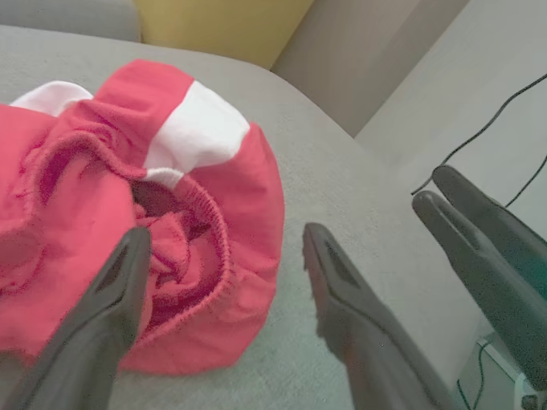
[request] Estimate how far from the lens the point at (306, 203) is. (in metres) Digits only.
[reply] 0.40
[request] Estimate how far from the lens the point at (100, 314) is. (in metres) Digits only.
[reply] 0.07
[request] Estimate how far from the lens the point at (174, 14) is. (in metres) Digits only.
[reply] 0.67
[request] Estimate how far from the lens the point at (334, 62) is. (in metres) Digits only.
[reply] 0.85
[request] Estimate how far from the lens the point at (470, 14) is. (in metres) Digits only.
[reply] 0.93
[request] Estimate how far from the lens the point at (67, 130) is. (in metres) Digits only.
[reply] 0.16
